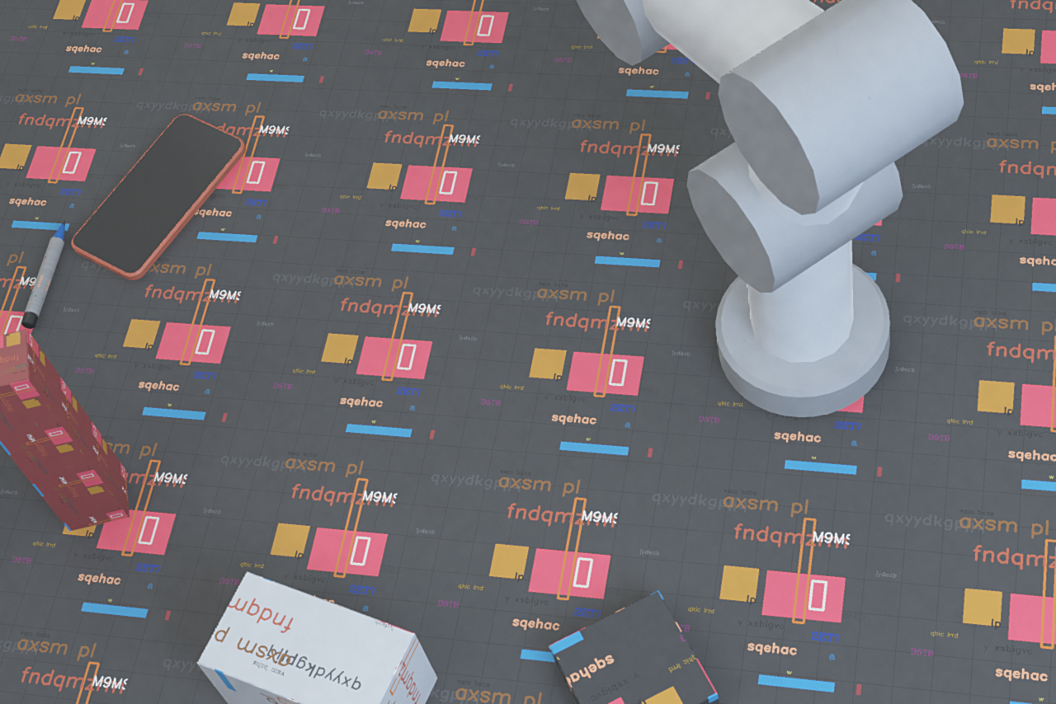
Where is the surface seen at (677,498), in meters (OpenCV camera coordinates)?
(0.101, 0.098, 1.312)

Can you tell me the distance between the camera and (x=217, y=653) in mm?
1221

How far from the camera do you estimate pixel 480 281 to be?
1.429 meters

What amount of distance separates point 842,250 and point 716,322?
0.144 metres

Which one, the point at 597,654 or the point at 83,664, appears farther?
the point at 83,664

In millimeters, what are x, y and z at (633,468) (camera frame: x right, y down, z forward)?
(72, 79, 1329)

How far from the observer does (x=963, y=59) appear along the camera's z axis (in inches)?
57.75

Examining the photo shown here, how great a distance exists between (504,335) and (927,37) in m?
0.464

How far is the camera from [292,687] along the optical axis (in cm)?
120.1

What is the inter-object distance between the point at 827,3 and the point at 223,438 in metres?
0.572

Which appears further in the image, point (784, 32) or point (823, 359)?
point (823, 359)

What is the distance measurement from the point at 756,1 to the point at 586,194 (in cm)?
36.5

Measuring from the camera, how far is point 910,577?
4.125 ft

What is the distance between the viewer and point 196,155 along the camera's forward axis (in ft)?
4.993

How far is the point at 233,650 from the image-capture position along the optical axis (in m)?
1.220

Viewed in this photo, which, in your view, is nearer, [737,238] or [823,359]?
[737,238]

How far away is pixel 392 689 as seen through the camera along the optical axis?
1.200m
